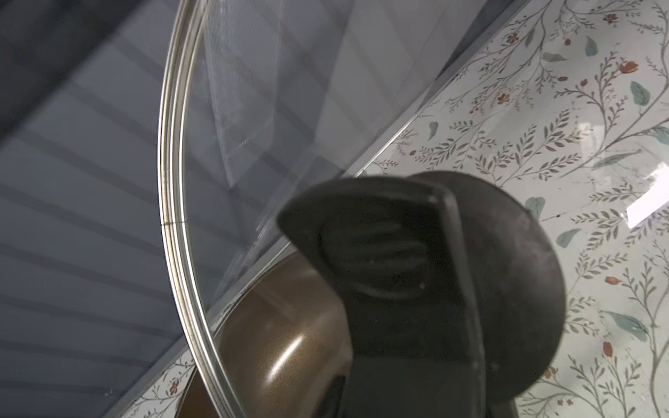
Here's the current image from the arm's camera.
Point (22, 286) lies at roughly 452 millimeters from the camera.
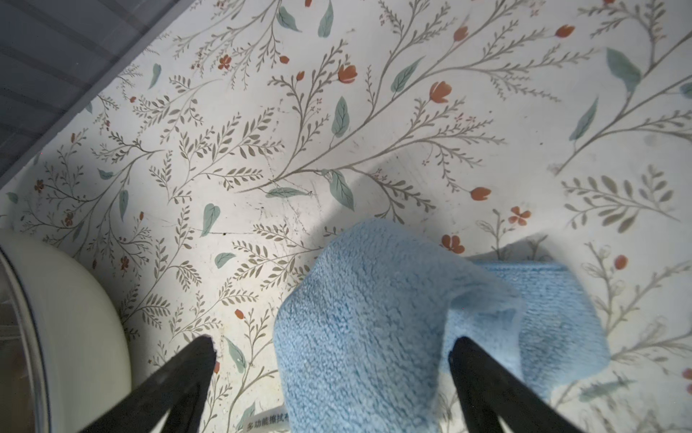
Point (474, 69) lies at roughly 171 millimeters from the camera.
